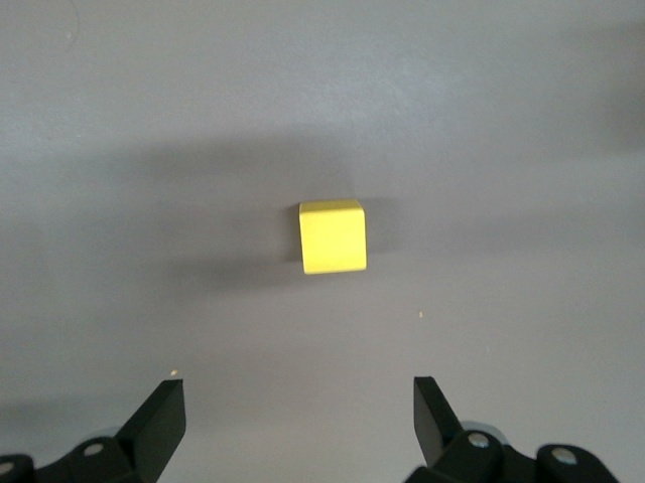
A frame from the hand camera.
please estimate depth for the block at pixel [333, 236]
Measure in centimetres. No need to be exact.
30 cm.
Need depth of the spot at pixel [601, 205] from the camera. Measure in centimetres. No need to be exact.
35 cm.
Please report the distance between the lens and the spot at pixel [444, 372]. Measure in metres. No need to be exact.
0.39 m.
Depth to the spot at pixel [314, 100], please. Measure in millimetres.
315 mm.
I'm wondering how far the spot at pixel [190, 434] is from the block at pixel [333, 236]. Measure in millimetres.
270 mm.
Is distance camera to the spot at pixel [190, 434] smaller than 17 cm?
No.
